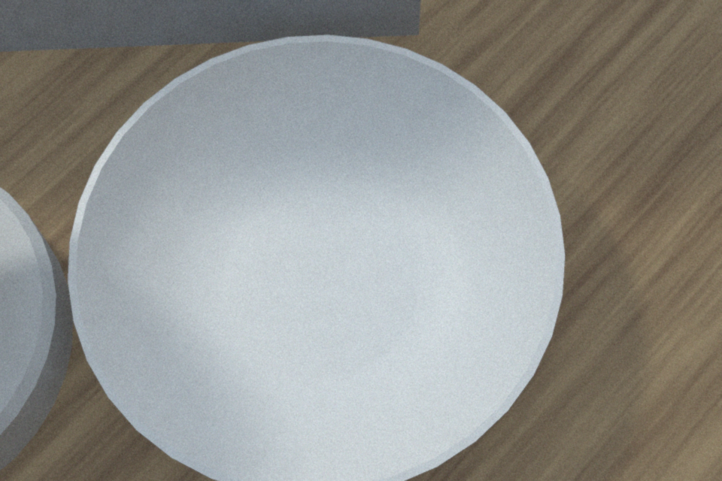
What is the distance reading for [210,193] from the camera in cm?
48.7

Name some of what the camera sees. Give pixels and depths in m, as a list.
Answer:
- bowl [316,264]: 0.480 m

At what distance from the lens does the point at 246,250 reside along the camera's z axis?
48.2 cm

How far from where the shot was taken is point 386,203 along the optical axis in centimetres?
48.9

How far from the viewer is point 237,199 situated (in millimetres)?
491

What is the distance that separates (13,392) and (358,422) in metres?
0.128

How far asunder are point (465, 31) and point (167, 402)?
21.2cm

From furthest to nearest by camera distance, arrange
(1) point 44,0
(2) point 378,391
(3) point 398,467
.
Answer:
(1) point 44,0 → (2) point 378,391 → (3) point 398,467

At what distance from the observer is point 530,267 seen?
0.452 meters

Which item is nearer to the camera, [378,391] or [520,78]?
[378,391]

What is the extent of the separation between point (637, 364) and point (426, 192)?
0.357 feet

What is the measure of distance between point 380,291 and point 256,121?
0.288 feet

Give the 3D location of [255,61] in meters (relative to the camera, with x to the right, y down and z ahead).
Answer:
(-0.043, -0.073, 0.479)

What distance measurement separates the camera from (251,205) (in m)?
0.490

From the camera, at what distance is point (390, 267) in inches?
18.84

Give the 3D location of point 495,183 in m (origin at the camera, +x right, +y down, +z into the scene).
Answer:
(0.054, -0.023, 0.470)

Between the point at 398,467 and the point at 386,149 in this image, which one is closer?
the point at 398,467

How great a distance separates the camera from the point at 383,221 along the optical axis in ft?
1.596
